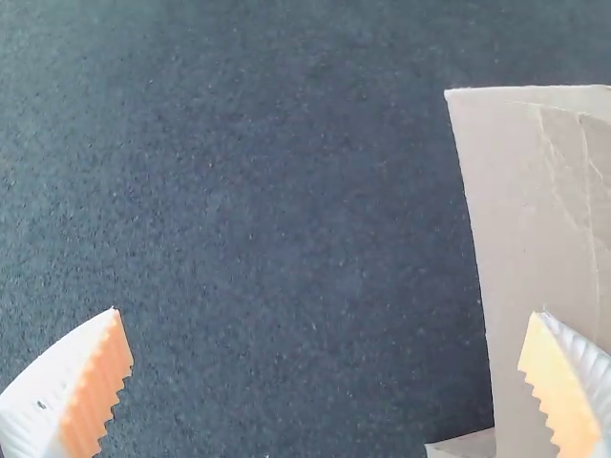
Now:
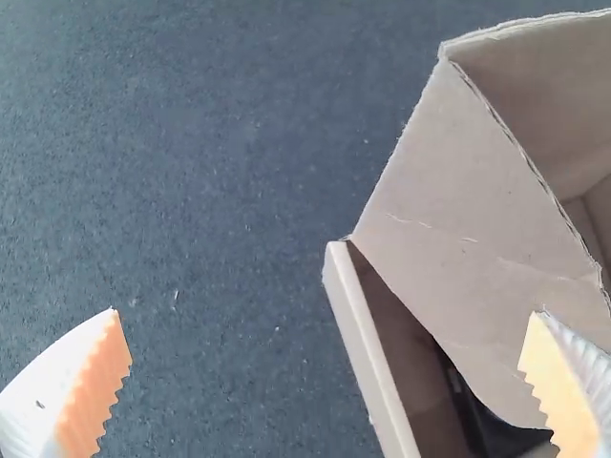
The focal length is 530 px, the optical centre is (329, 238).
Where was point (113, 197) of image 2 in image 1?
[192, 343]
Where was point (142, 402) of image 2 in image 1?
out of view
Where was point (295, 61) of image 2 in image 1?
[405, 198]
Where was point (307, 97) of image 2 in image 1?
[419, 246]
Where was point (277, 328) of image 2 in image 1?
out of view
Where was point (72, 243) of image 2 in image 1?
[142, 388]
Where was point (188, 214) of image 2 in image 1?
[282, 373]
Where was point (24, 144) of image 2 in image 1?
[78, 256]
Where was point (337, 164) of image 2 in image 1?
[448, 328]
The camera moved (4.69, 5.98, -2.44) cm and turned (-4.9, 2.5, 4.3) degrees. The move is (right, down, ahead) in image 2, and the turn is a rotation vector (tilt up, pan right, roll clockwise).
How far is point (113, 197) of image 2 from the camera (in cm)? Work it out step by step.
In image 1: (192, 343)
Lens distortion: too large to triangulate
Depth by eye ~ 27.9 cm
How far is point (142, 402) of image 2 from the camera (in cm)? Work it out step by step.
In image 1: out of view, so can't triangulate
Depth by eye ~ 25.3 cm
